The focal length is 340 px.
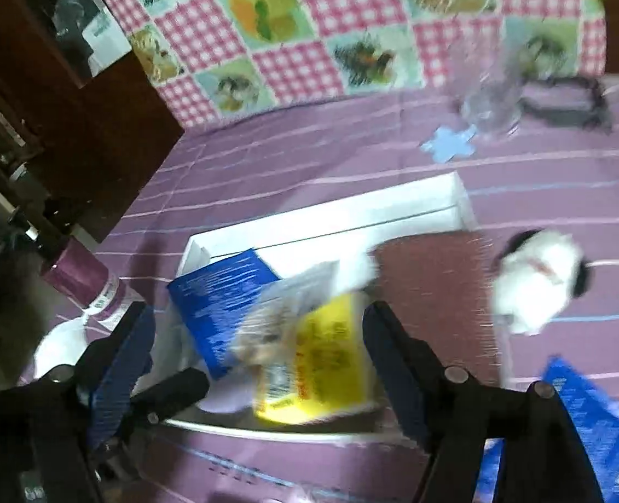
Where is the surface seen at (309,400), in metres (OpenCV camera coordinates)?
(0.002, 0.088, 0.185)

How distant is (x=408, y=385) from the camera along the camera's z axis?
8.2cm

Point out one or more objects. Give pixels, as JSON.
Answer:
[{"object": "blurred clear packet", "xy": [289, 307]}]

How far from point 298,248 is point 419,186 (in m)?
0.13

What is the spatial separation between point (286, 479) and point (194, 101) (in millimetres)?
600

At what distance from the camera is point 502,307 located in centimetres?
18.9

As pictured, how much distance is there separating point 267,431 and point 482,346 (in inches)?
6.24

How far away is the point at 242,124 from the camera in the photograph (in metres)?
0.56

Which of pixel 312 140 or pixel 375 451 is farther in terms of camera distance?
pixel 312 140

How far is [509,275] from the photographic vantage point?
0.19 meters

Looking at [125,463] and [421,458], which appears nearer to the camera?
[125,463]

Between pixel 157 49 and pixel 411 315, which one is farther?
pixel 157 49

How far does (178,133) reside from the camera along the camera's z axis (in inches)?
26.55

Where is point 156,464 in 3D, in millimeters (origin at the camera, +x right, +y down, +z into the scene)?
(-122, 190, 226)

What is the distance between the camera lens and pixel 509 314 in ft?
0.62

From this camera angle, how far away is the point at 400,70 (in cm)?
41.8

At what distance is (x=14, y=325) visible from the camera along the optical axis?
1.66m

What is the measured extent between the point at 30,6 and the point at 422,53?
2.805ft
